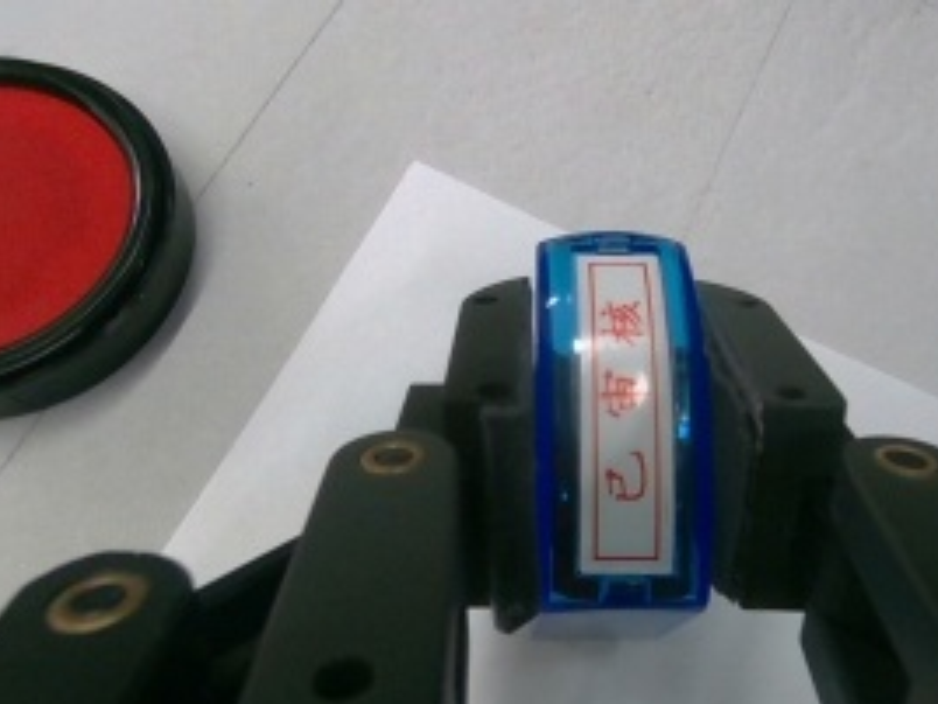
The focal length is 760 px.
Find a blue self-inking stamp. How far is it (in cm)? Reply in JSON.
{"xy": [621, 341], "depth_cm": 8.2}
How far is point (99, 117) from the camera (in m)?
0.14
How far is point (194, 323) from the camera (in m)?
0.14
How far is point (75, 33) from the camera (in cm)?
16.0
